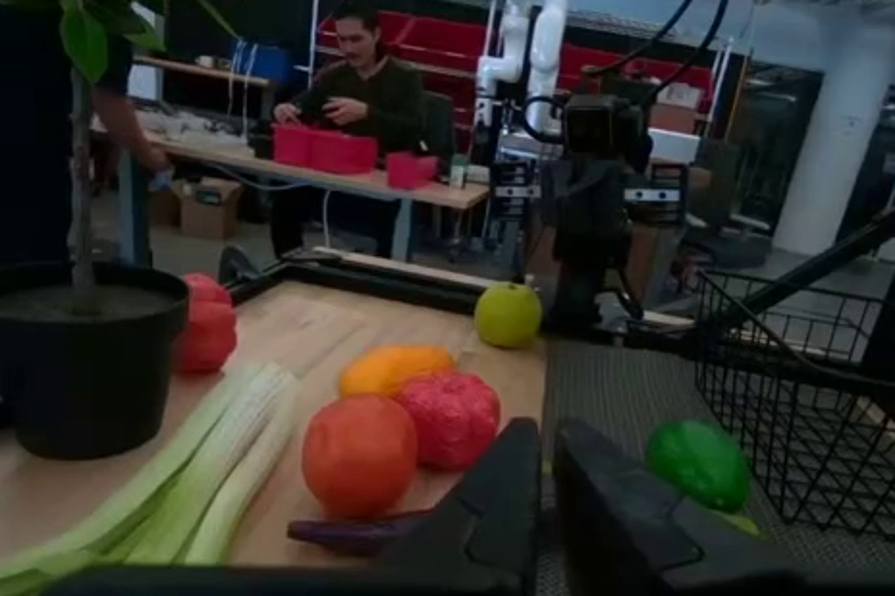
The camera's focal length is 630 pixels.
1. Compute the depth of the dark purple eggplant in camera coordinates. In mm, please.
343 mm
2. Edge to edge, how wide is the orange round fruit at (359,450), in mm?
64 mm
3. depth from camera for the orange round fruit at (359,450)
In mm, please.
351 mm
